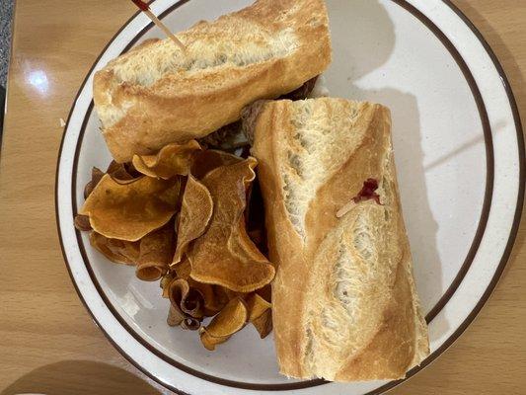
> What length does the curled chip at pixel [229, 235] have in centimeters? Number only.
6.9
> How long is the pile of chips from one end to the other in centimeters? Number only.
13.1
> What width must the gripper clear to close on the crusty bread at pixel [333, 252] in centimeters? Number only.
6.9
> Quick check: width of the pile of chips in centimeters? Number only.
8.9
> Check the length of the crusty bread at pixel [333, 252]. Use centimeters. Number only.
14.5
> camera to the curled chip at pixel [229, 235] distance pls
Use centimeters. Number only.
45.2
